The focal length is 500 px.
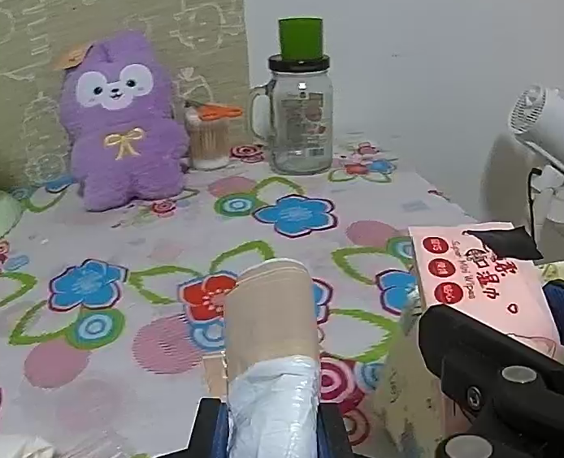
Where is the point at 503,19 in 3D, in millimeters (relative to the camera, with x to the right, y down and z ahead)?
(377, -367, 745)

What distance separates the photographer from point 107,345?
0.34 meters

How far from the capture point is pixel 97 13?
57.1 cm

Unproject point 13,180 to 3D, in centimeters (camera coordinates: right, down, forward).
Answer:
(-37.1, -7.6, 62.5)

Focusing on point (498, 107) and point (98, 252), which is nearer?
point (98, 252)

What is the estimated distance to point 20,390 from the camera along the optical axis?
302 millimetres

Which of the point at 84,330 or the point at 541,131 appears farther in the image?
the point at 541,131

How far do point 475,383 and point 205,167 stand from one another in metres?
0.56

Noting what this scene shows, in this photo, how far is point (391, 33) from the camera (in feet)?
2.32

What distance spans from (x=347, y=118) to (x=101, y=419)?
1.928 feet

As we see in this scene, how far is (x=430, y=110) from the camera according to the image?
785 millimetres

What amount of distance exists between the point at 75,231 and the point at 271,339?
0.44 metres

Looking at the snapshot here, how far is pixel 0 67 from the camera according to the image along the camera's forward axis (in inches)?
21.88

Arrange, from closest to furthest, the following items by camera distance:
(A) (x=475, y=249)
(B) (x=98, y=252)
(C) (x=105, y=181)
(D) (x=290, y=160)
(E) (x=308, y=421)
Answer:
(E) (x=308, y=421) < (A) (x=475, y=249) < (B) (x=98, y=252) < (C) (x=105, y=181) < (D) (x=290, y=160)

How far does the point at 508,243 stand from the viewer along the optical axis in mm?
154

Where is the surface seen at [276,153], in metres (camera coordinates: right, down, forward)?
(-0.006, -0.090, 0.596)

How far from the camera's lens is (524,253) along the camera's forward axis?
150 mm

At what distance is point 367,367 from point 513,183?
739 millimetres

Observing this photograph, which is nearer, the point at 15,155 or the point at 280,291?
the point at 280,291

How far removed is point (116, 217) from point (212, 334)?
0.24 metres

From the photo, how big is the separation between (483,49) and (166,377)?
2.409 feet

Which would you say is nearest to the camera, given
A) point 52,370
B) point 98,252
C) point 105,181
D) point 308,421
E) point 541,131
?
point 308,421

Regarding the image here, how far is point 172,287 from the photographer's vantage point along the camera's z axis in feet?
1.33
